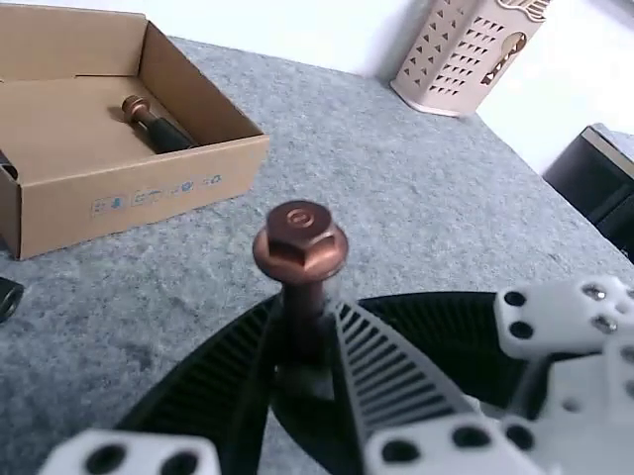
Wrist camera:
estimated depth of pixel (347, 347) (millimeters) = 107
viewer distance to pixel (575, 126) (millimeters) = 942
pixel (536, 185) depth estimate (millimeters) = 561
camera depth of the copper-coloured bolt at (299, 242) (millimeters) = 99
pixel (228, 293) depth estimate (millimeters) = 242
depth of pixel (367, 377) (millimeters) = 97
closer one (pixel (395, 26), pixel (626, 24)) = pixel (395, 26)
